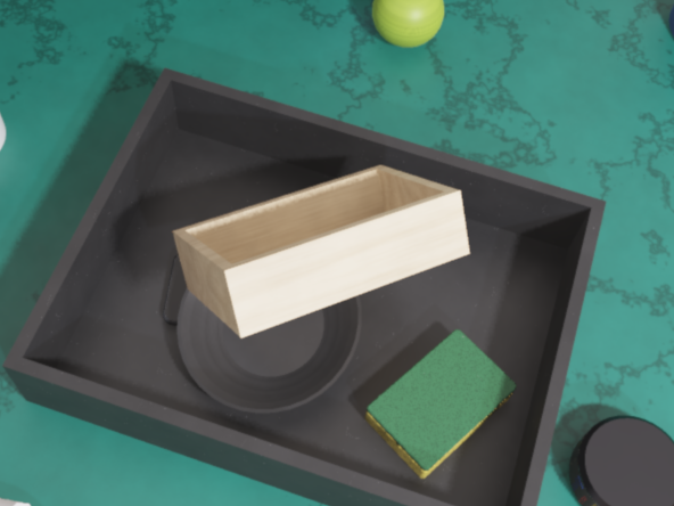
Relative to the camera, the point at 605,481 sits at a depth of 71.7cm.
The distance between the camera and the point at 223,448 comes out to 68.8cm.
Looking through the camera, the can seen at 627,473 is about 72.1cm away.
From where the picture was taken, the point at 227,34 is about 95.4cm away.
